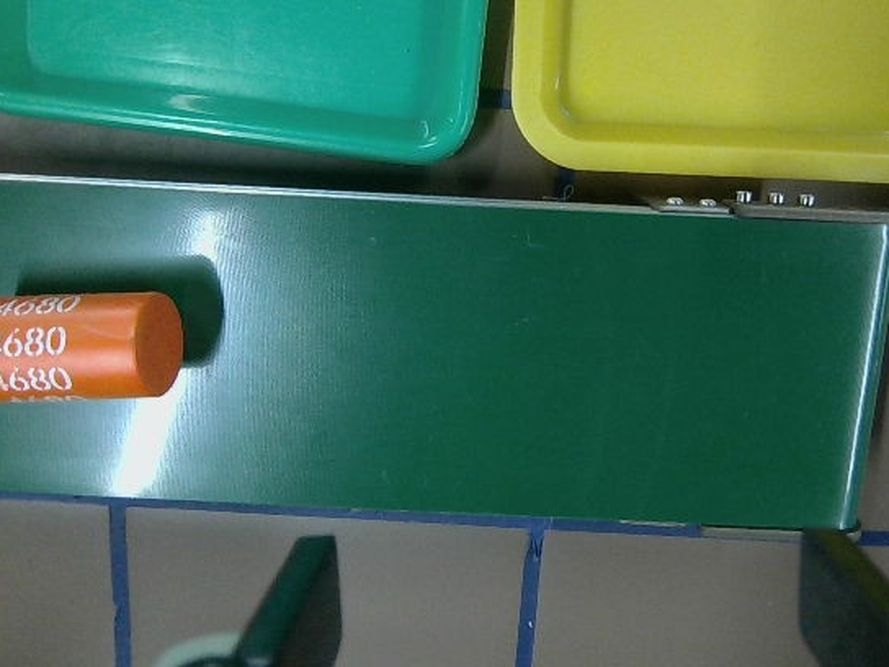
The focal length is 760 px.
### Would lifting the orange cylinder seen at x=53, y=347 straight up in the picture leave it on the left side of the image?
yes

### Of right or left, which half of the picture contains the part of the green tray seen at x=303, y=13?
left

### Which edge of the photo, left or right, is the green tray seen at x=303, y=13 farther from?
right

